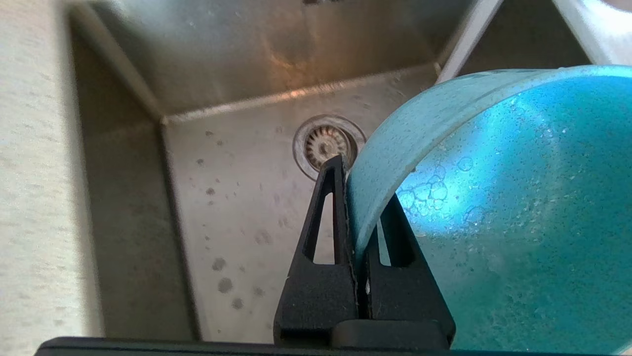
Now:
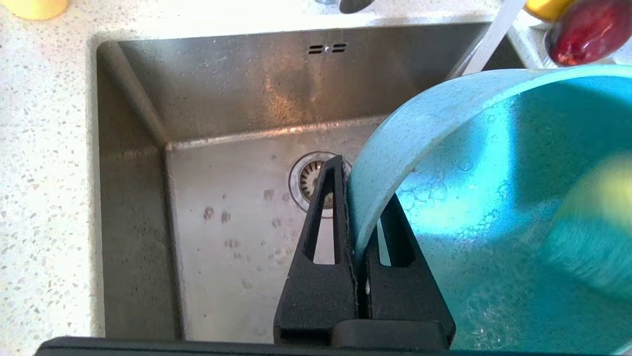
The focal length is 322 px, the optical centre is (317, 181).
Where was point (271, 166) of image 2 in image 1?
[274, 135]
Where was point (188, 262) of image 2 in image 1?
[195, 238]
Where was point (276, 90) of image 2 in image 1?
[271, 50]
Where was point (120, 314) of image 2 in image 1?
[118, 296]
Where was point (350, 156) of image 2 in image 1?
[357, 119]
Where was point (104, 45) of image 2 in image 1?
[74, 7]
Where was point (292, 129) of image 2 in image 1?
[293, 93]
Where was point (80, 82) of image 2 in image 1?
[49, 50]
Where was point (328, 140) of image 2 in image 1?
[333, 103]
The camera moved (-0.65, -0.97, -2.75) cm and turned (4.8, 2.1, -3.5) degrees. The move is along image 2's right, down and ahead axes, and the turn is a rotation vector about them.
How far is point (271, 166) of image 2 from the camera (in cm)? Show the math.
Match in image 1: (274, 135)
Lens distortion: small
Without the rotation = (274, 135) rotated by (-4.8, -2.1, 3.5) degrees = (264, 159)
Shift in x = 264 - 271 = -7 px, too small to triangulate
Depth ~ 51.7 cm
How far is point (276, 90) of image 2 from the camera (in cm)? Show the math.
Match in image 1: (271, 50)
Lens distortion: small
Without the rotation = (271, 50) rotated by (-4.8, -2.1, 3.5) degrees = (268, 77)
Shift in y = 77 - 90 = -13 px
Pixels from centre = 77 - 181 = -104 px
Depth = (focal length * move down - pixels from centre * move ahead) / shift = (322 * (-0.97) - (-104) * (-2.75)) / (-13) = (-312.34 - 286) / (-13) = -598.34 / (-13) = 46.0 cm
